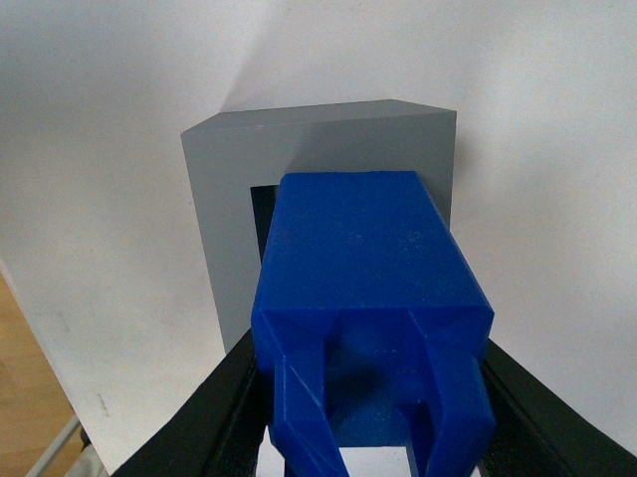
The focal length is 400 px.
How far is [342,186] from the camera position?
119mm

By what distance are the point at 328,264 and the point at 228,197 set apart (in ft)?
0.207

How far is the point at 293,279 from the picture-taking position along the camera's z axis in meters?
0.078

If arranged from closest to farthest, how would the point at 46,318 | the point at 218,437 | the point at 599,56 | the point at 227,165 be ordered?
the point at 218,437
the point at 227,165
the point at 599,56
the point at 46,318

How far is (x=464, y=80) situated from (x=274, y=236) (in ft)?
0.513

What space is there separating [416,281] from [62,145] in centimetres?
19.7

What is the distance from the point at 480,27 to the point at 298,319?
7.35 inches

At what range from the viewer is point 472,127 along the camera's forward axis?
0.208 meters

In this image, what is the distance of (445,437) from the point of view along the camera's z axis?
0.218 feet

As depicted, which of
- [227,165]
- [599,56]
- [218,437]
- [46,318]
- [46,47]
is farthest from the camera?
[46,318]

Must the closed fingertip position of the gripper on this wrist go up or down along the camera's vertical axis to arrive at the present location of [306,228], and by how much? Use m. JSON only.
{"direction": "up", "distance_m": 0.026}

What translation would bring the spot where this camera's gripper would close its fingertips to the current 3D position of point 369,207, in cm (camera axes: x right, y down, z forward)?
(0.6, -3.2, 0.6)

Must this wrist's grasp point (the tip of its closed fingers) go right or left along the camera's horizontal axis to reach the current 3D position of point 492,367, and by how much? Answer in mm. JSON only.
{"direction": "right", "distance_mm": 27}

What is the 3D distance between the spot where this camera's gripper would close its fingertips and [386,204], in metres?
0.036

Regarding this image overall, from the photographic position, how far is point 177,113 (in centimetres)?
19.5

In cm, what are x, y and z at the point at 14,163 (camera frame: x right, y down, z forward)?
(-15.2, -4.0, 19.6)

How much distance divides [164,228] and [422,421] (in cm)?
17.8

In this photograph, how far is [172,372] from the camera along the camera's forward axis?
0.253 meters

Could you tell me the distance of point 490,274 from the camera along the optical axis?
247 mm

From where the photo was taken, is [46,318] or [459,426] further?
[46,318]

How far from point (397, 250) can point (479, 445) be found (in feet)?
0.130

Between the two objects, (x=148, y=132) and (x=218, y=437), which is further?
(x=148, y=132)

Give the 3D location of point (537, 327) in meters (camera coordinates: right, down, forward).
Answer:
(0.149, 0.057, 0.268)

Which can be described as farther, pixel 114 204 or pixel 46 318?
pixel 46 318

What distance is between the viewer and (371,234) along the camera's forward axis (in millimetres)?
94

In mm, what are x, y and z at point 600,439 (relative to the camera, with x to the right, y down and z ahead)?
(45, 32, 63)

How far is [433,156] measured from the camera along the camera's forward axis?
131mm
